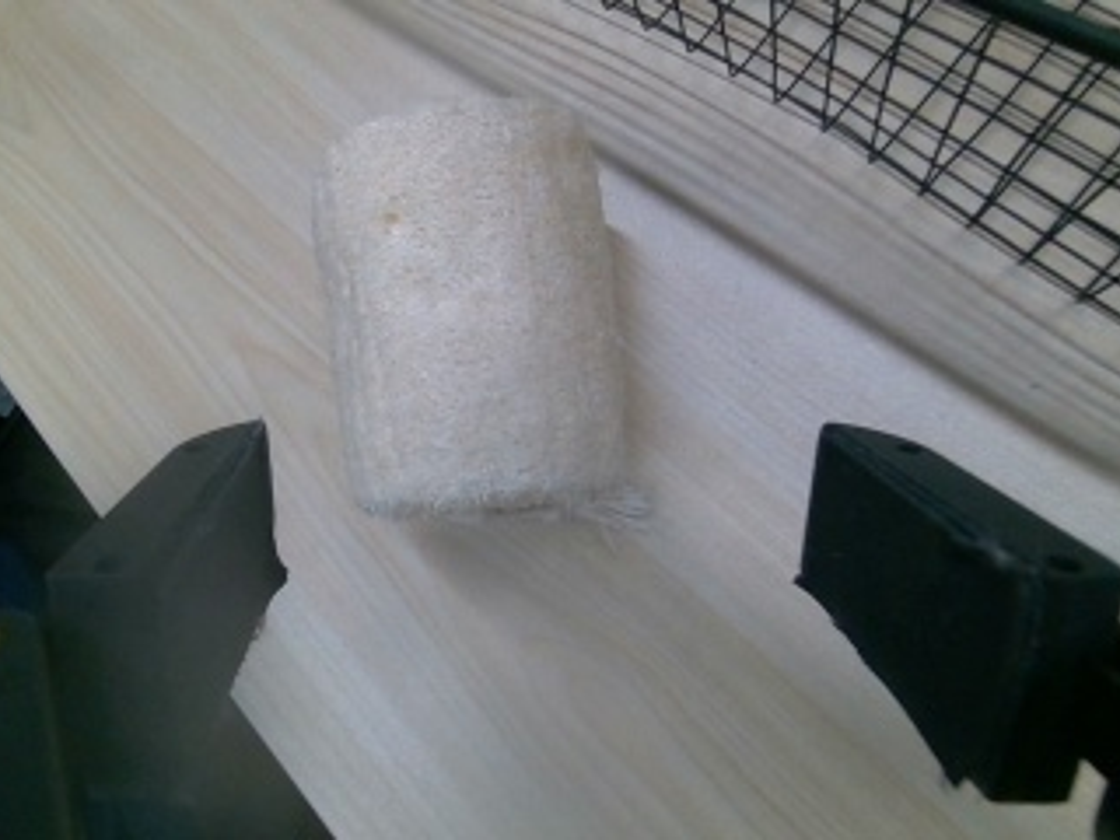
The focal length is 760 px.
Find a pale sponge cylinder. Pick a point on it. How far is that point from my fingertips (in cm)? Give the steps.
Where the fingertips would meet: pixel (531, 463), depth ≈ 11.2 cm
Pale sponge cylinder: pixel (460, 225), depth ≈ 14.3 cm
Forward = object depth - fingertip depth = 14.3 - 11.2 = 3.1 cm
Right of the fingertips ≈ -1.1 cm
Down from the fingertips ≈ -4.3 cm
Distance = √(forward² + right² + down²) = √(3.1² + (-1.1)² + (-4.3)²) = 5.4 cm
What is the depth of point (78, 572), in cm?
6.7
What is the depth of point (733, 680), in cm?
16.9
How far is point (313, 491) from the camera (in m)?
0.215
